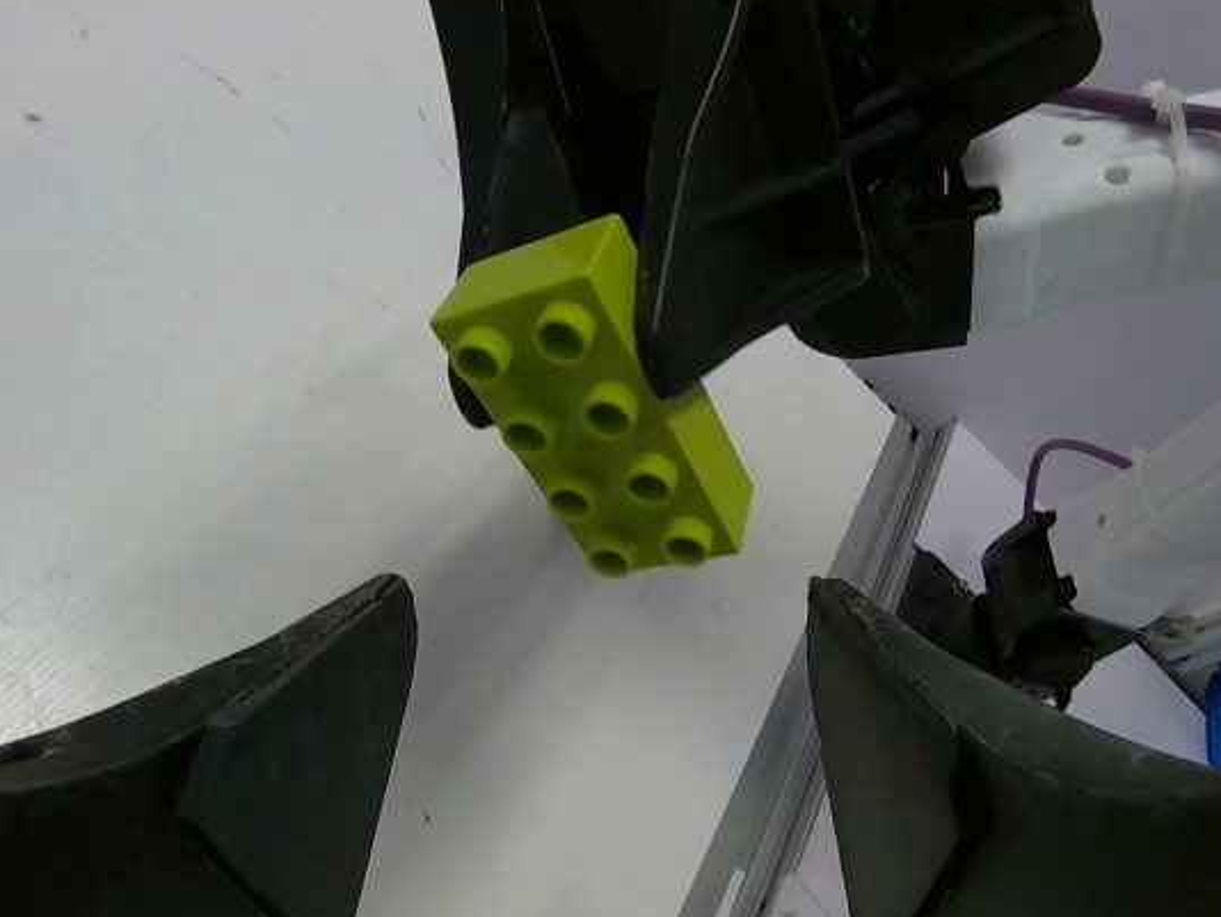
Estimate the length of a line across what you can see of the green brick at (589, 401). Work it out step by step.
Physical size: about 6.2 cm
Edge pixels: (514, 250), (670, 561)
Apparent size = sqrt((670 - 514)^2 + (561 - 250)^2) = 348 px
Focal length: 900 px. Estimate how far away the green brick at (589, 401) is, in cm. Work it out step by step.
Distance = focal length * physical size / apparent size = 900 * 6.2 / 348 = 16.0 cm
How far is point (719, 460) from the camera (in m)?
0.166
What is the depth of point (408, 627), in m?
0.149
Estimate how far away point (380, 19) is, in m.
0.621
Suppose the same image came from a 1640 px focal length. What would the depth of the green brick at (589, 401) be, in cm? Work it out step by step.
Distance = focal length * physical size / apparent size = 1640 * 6.2 / 348 = 29.2 cm
